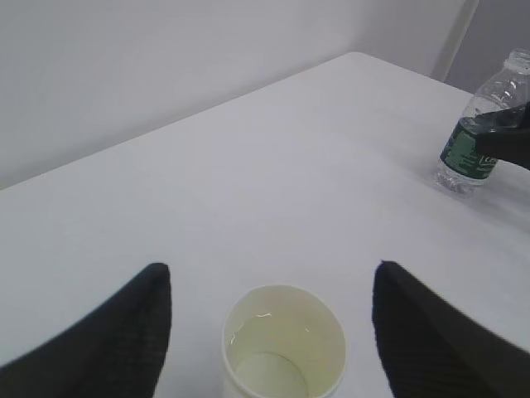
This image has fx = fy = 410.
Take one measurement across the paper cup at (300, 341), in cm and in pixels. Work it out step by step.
Actual size ≈ 6.9 cm
Edge pixels: (222, 341), (344, 341)
Apparent size = 344 − 222 = 122 px
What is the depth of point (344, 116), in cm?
64.7
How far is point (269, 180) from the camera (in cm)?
48.6
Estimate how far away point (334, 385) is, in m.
0.21
